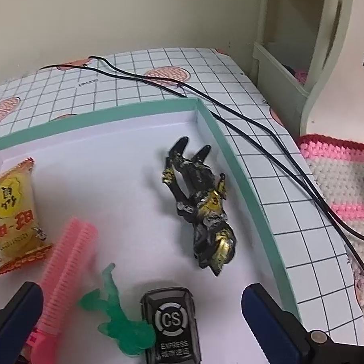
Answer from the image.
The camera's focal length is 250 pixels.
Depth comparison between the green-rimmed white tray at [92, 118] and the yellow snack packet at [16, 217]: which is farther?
The green-rimmed white tray.
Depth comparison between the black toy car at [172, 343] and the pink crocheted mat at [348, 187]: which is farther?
The pink crocheted mat.
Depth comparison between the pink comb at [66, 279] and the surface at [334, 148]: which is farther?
The surface at [334, 148].
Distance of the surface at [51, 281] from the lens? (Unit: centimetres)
13 centimetres.
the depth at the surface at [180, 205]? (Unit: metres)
0.17 metres.
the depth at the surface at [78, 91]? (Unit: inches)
12 inches.
